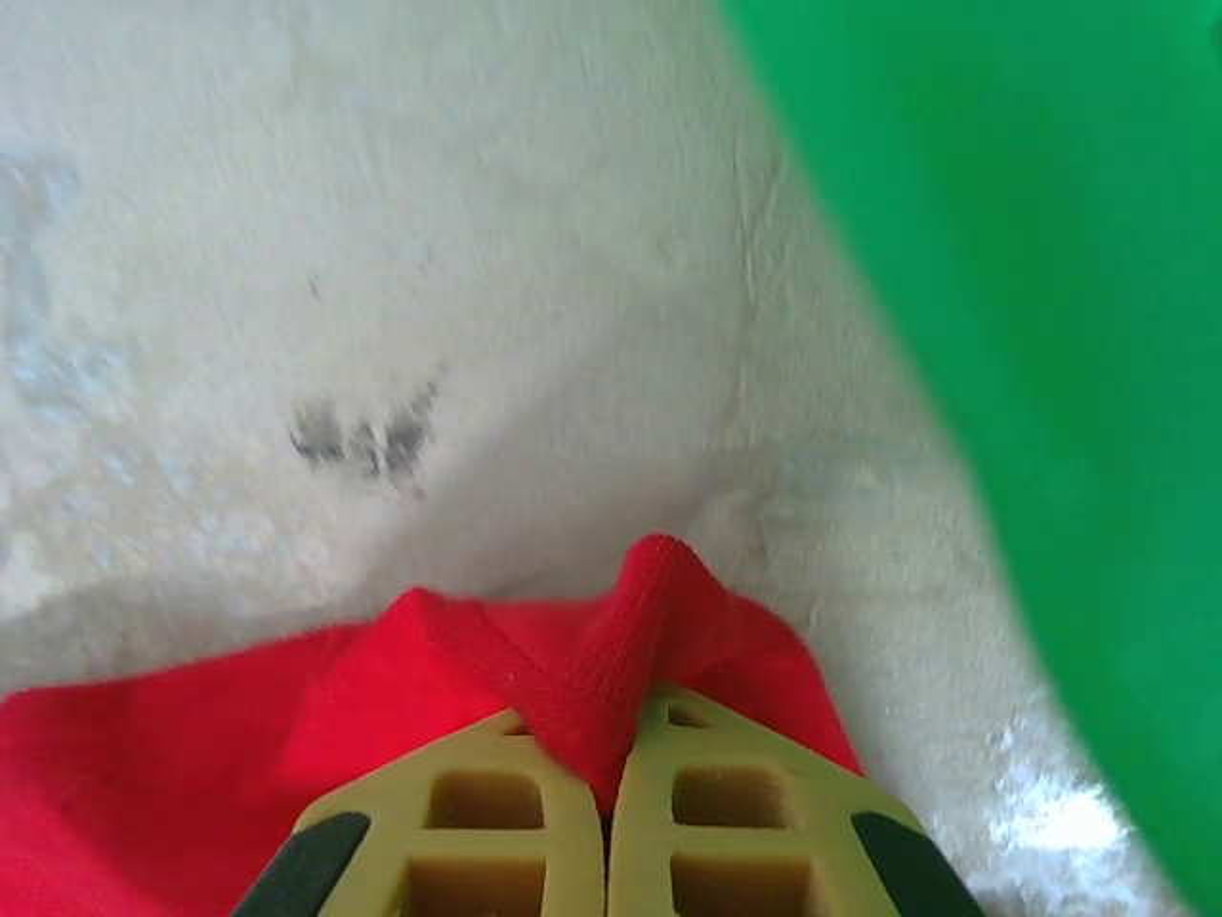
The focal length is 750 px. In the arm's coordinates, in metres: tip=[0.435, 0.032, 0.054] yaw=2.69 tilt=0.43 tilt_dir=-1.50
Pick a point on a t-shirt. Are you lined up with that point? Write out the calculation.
T-shirt: pixel (648, 593)
Going straight down, the gripper lands at: (664, 622)
Gap right in the picture ≈ 0.004 m
Gap up in the picture ≈ 0.016 m
Picture right, in the arm's axes = (cos(yaw), sin(yaw)) = (cos(2.69), sin(2.69)) = (-0.900, 0.436)
Picture up, in the arm's axes = (-sin(yaw), cos(yaw)) = (-0.436, -0.900)
Move = gap right × picture right + gap up × picture up = 0.004 × (-0.900, 0.436) + 0.016 × (-0.436, -0.900) = (-0.011, -0.013) m
Goal = tip + move = (0.435, 0.032) + (-0.011, -0.013) = (0.424, 0.019) m
Distance to move = √((-0.011)² + (-0.013)²) = 0.017 m
Lined up (within 0.02 m)? 0.017 < 0.02, so yes
